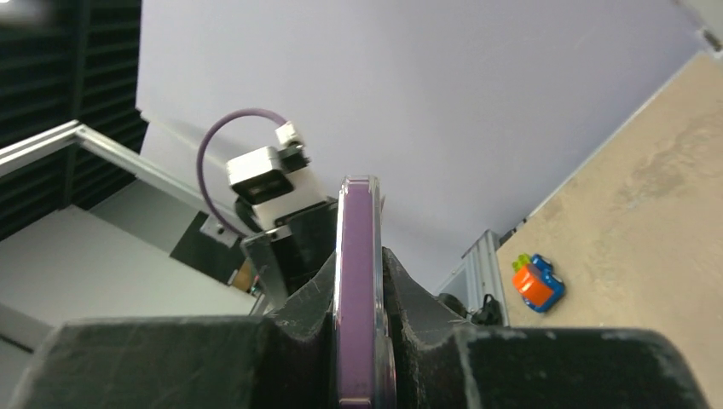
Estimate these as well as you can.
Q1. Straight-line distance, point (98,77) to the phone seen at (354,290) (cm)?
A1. ~327.1cm

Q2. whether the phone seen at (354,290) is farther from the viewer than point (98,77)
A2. no

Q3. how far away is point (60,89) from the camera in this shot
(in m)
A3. ~2.317m

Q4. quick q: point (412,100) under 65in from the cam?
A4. yes

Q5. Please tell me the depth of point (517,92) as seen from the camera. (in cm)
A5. ~66.5cm

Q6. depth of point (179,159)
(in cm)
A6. ~105.2cm

